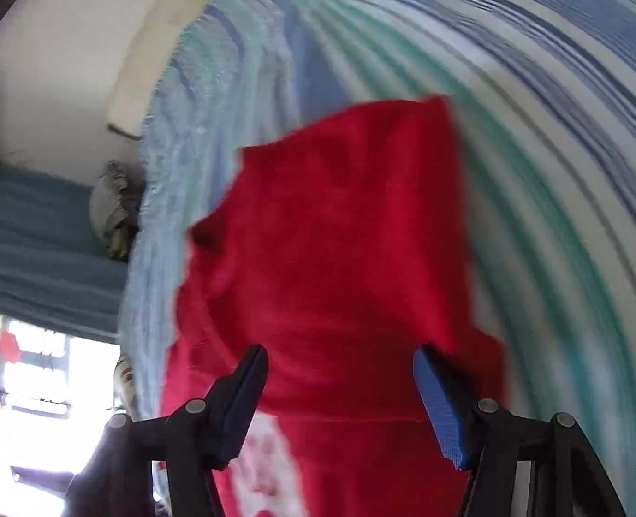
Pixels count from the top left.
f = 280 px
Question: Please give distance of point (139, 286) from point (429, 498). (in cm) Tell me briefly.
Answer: distance from point (139, 286) to point (429, 498) is roughly 98 centimetres

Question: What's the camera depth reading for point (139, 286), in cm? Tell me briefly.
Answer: Point (139, 286) has a depth from the camera of 82 centimetres.

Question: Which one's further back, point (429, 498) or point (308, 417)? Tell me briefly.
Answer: Of point (429, 498) and point (308, 417), the more distant from the viewpoint is point (308, 417).

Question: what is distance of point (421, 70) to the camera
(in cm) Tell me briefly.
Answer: Relative to the camera, point (421, 70) sits at a depth of 14 centimetres.

